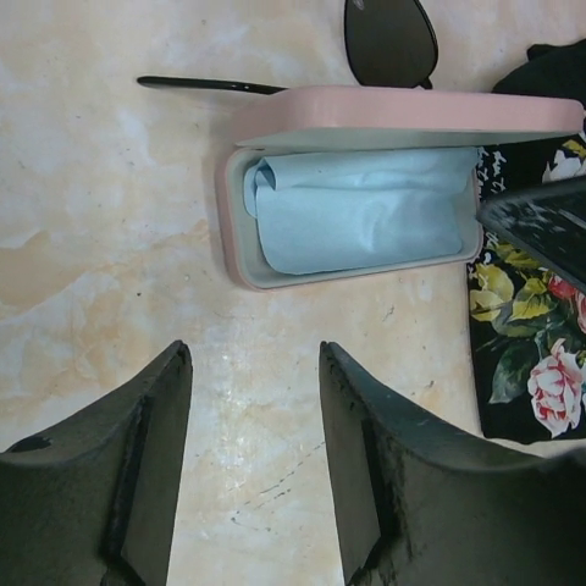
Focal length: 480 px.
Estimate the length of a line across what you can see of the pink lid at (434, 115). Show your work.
Actual size ~ 15.9 cm
Endpoints: (233, 119), (583, 113)
Size in pixels = sqrt((583 - 233)**2 + (119 - 113)**2) = 350 px
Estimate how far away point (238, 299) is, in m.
0.23
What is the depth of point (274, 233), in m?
0.24
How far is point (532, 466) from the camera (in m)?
0.04
